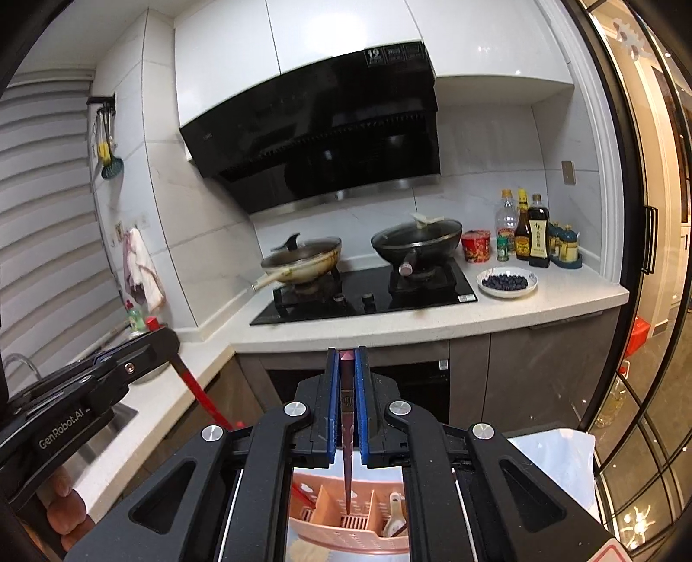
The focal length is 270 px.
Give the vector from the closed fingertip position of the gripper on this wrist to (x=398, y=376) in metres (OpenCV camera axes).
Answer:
(0.151, 0.217, 0.627)

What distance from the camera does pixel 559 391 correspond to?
26.40 inches

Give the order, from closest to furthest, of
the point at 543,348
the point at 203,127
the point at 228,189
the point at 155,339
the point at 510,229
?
1. the point at 155,339
2. the point at 543,348
3. the point at 203,127
4. the point at 510,229
5. the point at 228,189

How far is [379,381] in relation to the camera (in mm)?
97

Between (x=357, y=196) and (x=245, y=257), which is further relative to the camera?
(x=245, y=257)

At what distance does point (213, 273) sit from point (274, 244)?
0.409 meters

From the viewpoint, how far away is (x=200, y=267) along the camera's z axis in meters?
0.896

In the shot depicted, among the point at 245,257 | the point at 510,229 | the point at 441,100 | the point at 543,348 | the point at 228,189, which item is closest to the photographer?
the point at 543,348

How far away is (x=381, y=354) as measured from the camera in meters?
0.733

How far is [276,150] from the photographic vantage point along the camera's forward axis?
2.863 ft

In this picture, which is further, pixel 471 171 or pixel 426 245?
pixel 471 171

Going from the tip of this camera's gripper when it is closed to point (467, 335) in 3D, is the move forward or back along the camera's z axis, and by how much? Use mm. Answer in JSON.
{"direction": "forward", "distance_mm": 516}

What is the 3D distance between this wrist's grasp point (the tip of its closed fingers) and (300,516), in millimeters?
330

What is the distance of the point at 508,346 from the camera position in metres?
0.646

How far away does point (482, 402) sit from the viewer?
2.434 ft

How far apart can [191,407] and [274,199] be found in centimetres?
90.4

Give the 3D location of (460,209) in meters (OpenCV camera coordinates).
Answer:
(0.494, -0.356, 1.064)

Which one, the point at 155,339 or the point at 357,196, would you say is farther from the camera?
the point at 357,196

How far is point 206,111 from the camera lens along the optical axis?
0.688 metres

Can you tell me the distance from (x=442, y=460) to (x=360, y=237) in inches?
46.76

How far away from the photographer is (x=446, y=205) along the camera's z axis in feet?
3.518

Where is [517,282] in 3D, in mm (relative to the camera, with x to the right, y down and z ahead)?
(514, -25, 696)

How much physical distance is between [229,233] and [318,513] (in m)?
1.110

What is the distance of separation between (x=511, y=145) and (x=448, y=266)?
69.5 centimetres

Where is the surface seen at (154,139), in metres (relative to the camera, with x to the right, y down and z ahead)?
(-0.680, -0.531, 0.646)

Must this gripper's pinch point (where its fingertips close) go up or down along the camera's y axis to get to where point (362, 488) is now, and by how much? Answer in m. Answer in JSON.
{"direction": "down", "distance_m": 0.191}

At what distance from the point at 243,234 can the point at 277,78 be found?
746mm
